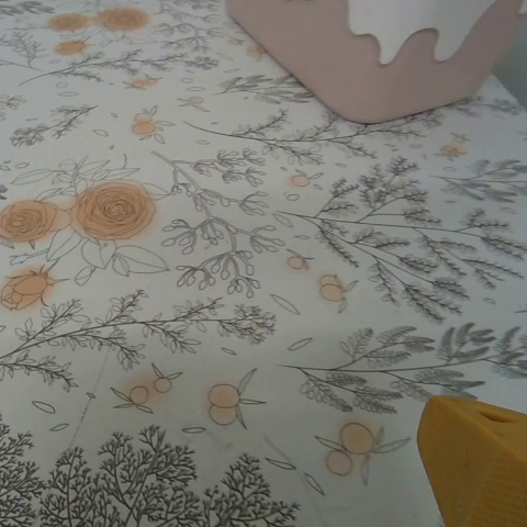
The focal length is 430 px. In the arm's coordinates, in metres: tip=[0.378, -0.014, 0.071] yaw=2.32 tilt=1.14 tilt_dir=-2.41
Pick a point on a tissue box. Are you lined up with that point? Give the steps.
Tissue box: pixel (378, 55)
Going straight down, the gripper lands at: (199, 480)
Offset right in the picture ≈ 0.090 m
Offset up in the picture ≈ 0.186 m
Picture right, in the arm's axes = (cos(yaw), sin(yaw)) = (cos(2.32), sin(2.32)) = (-0.681, 0.732)
Picture up, in the arm's axes = (-sin(yaw), cos(yaw)) = (-0.732, -0.681)
Move = offset right * picture right + offset up * picture up = 0.090 * (-0.681, 0.732) + 0.186 * (-0.732, -0.681) = (-0.197, -0.061) m
Goal = tip + move = (0.378, -0.014) + (-0.197, -0.061) = (0.181, -0.075) m
Distance to move = sqrt((-0.197)^2 + (-0.061)^2) = 0.206 m
Lined up (within 0.02 m)? 0.206 >= 0.02, so no
